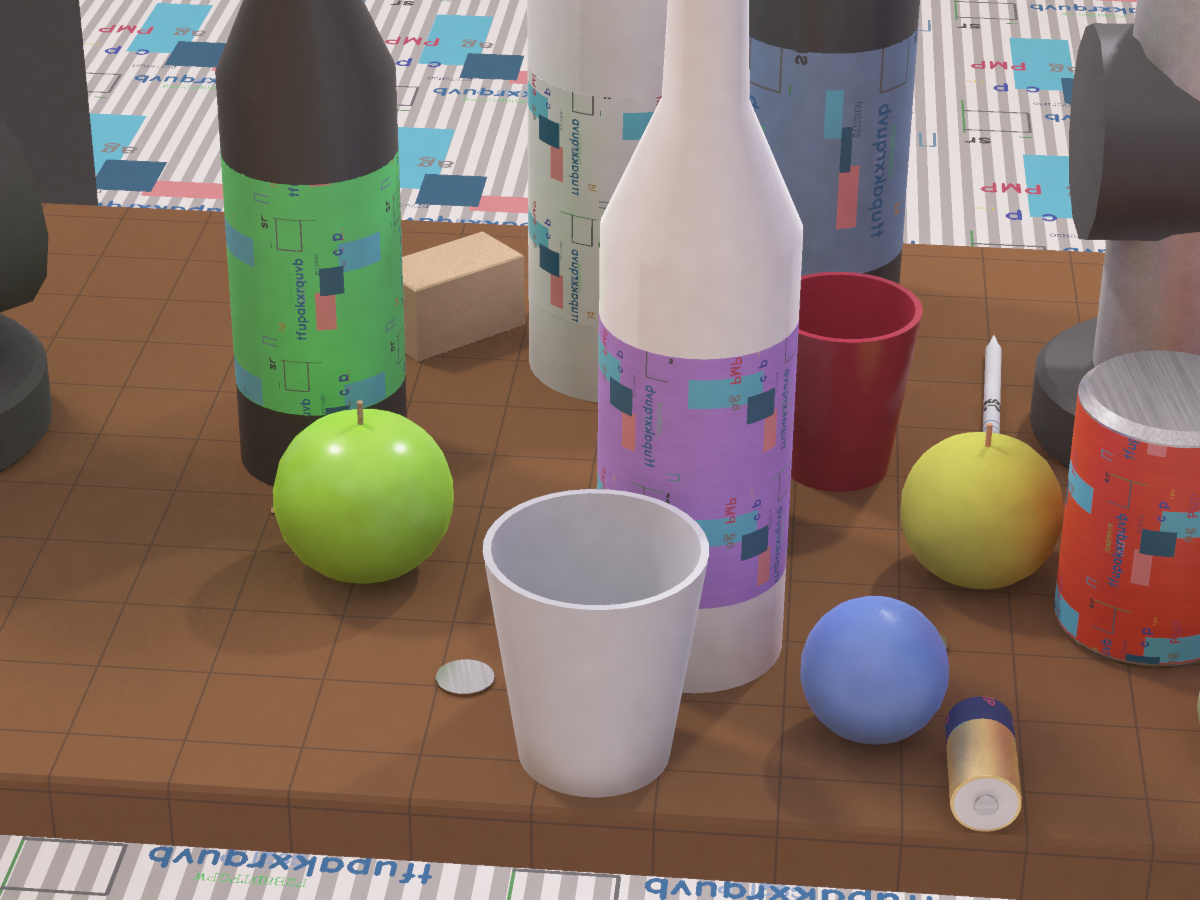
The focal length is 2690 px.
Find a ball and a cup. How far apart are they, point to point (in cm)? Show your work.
Ball: pixel (874, 670), depth ≈ 100.1 cm
Cup: pixel (850, 377), depth ≈ 116.1 cm
Offset in the image plane ≈ 11.4 cm
Depth offset = 116.1 - 100.1 = 16.0 cm
Straight-line distance = sqrt(offset in the image plane^2 + depth offset^2) = sqrt(11.4^2 + 16.0^2) = 19.6 cm
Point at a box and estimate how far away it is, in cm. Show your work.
Position in the image: (461, 294)
Edge pixels: (445, 244), (476, 341)
Size in the image = sqrt((476 - 445)^2 + (341 - 244)^2) = 102 px
Physical size ≈ 5.0 cm
Depth = focal length * physical size / size in the image = 2690 * 5.0 / 102 = 131.9 cm
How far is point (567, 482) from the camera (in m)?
1.204
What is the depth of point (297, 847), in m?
1.018
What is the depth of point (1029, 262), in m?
1.402
